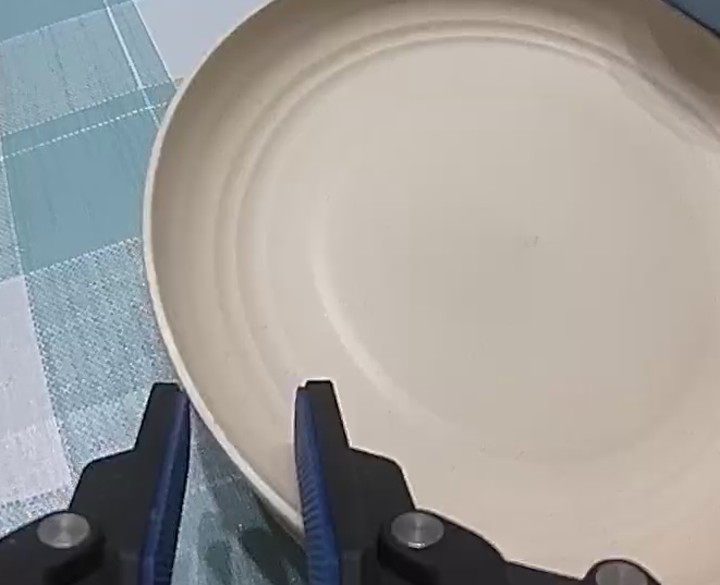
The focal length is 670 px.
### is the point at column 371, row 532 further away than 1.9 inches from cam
yes

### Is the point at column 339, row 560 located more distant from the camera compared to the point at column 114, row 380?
no

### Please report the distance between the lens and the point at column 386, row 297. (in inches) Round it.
7

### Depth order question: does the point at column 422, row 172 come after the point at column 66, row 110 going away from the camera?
no

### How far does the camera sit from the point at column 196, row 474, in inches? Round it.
7

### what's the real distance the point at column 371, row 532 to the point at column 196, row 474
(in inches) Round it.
4

